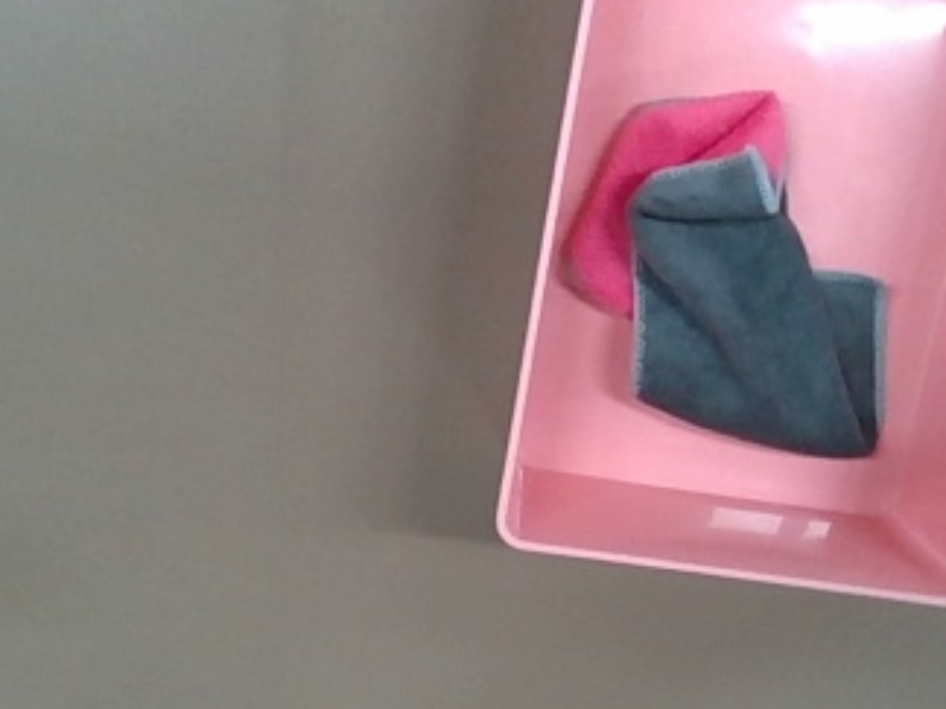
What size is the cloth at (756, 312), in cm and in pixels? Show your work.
Real span ≈ 15.6 cm
Edges: (756, 150), (756, 442)
Span in pixels = 442 − 150 = 292 px
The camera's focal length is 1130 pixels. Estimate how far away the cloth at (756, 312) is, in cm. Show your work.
Distance from the camera = focal length × real span ÷ span in pixels = 1130 × 15.6 ÷ 292 = 60.4 cm
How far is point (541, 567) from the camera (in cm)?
64.0
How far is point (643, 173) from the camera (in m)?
0.579
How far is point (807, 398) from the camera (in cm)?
59.5
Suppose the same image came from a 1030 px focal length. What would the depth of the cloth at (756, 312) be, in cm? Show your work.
Distance from the camera = focal length × real span ÷ span in pixels = 1030 × 15.6 ÷ 292 = 55.0 cm
